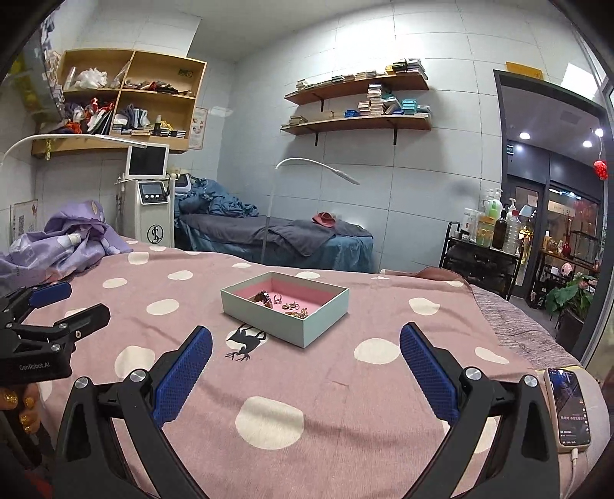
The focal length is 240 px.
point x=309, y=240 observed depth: 110.3 centimetres
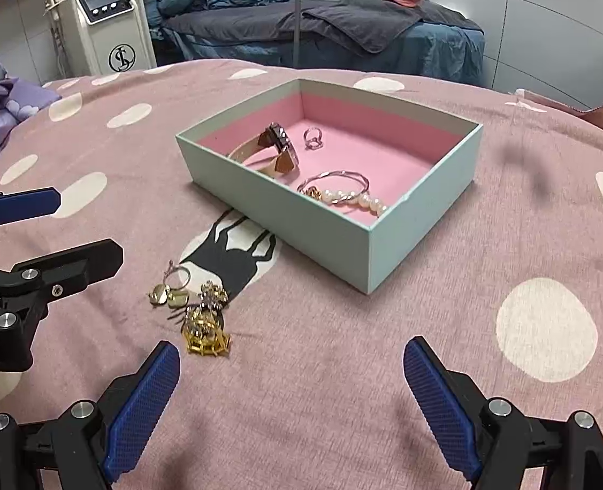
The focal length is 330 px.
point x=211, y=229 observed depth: 23.6 centimetres
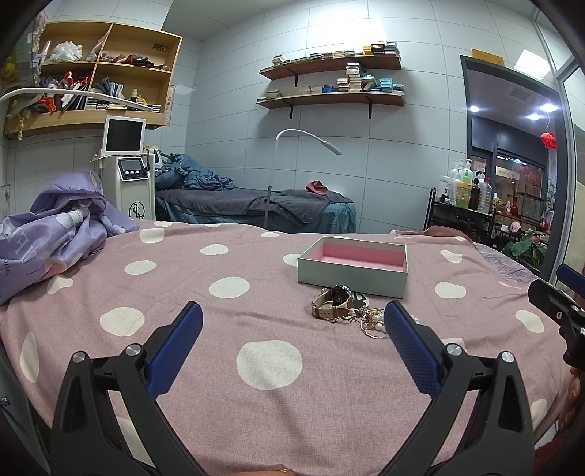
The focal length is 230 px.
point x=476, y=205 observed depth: 83.4 centimetres
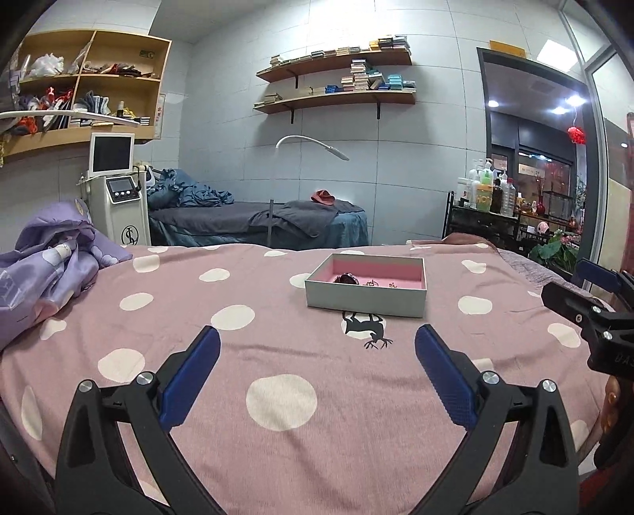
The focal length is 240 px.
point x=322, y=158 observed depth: 169.3 centimetres
